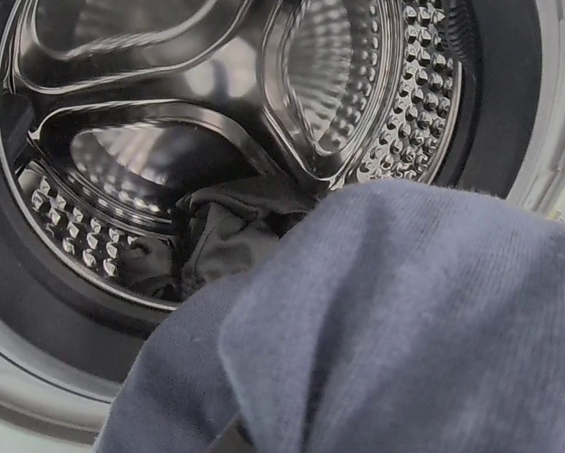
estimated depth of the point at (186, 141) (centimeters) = 37.0
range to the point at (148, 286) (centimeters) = 25.4
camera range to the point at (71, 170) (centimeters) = 34.9
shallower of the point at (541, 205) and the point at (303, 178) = point at (541, 205)
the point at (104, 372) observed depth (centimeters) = 15.6
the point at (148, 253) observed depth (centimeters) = 28.2
